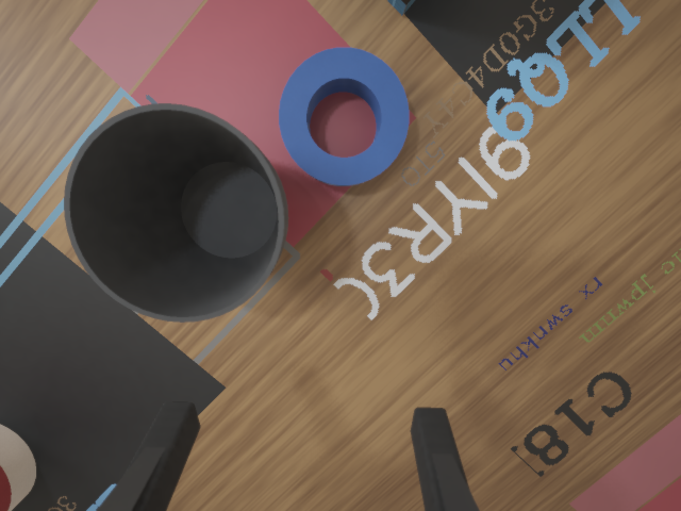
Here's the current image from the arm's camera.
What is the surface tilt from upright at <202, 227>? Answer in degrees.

90°.

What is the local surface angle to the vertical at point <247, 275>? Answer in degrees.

12°.

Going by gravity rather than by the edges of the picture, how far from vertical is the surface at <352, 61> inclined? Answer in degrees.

90°.

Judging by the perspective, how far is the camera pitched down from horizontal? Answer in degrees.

80°.

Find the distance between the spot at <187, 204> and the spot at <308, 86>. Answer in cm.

7.7 cm.

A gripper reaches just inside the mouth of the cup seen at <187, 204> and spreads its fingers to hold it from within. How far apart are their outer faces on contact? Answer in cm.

6.5 cm.

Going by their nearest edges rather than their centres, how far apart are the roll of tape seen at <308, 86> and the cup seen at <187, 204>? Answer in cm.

1.1 cm.

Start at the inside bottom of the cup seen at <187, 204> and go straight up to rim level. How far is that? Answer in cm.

5.5 cm.

